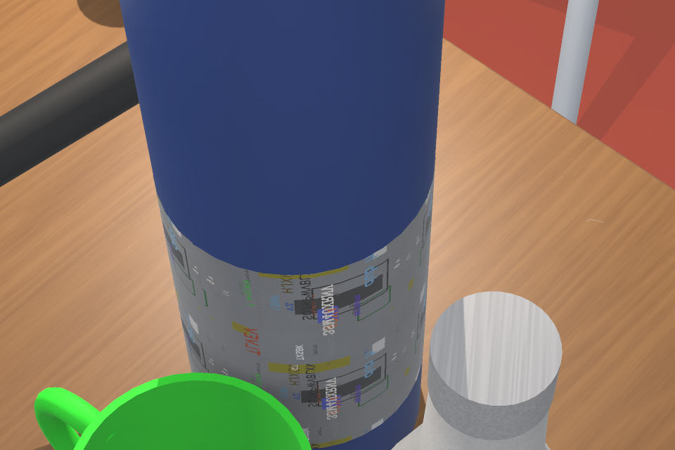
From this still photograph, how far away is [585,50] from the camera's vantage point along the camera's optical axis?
1.457 meters

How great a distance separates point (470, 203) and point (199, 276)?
0.209 meters

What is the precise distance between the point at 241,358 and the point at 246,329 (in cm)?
2.1

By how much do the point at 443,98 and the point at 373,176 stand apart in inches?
10.69

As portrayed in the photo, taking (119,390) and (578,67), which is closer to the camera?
(119,390)

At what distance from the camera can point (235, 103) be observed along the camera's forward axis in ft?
1.254

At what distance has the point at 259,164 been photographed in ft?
1.318

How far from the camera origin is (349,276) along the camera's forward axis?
453 millimetres

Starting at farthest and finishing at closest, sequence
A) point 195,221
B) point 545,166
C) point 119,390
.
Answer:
point 545,166 → point 119,390 → point 195,221

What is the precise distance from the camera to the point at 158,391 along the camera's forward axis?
50.6cm

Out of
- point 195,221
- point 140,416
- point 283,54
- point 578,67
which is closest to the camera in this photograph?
point 283,54

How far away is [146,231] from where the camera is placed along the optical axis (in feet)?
2.111

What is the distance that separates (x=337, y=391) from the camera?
1.667 ft

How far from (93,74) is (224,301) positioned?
0.116 meters

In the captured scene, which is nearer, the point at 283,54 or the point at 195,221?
the point at 283,54

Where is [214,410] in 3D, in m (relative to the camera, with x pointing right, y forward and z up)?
(-0.043, 0.521, -0.064)

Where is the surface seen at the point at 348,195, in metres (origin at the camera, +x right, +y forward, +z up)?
(0.003, 0.418, 0.008)

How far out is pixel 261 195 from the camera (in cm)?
41.3

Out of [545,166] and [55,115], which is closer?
[55,115]

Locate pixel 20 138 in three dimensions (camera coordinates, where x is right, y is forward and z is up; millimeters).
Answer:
(-112, 533, 31)

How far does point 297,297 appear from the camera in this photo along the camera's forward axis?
1.495 ft

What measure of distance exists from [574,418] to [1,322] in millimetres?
235

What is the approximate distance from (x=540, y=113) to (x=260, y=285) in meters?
0.261
